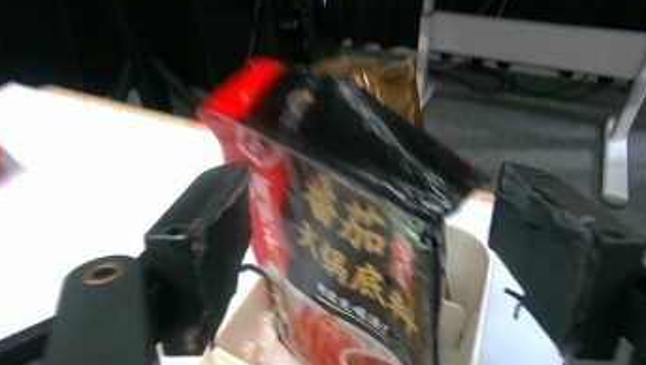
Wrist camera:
<question>The spot at pixel x=134, y=63 — depth?
A: 0.96 meters
B: 0.36 meters
C: 0.59 meters
D: 1.55 meters</question>
<answer>D: 1.55 meters</answer>
<question>I'd like the distance from the camera to the spot at pixel x=16, y=147.
A: 2.37 meters
B: 1.10 meters
C: 0.52 meters
D: 5.07 meters</question>
<answer>C: 0.52 meters</answer>
<question>Let me know the depth of the spot at pixel x=633, y=4.
A: 1.48 meters
B: 3.04 meters</question>
<answer>A: 1.48 meters</answer>
<question>Is the camera closer to the spot at pixel x=503, y=55 than to the spot at pixel x=545, y=211?
A: No
B: Yes</question>
<answer>A: No</answer>
<question>Which would the camera see as farther away: the spot at pixel x=375, y=79 or the spot at pixel x=155, y=106?
A: the spot at pixel x=155, y=106
B: the spot at pixel x=375, y=79</question>
<answer>A: the spot at pixel x=155, y=106</answer>
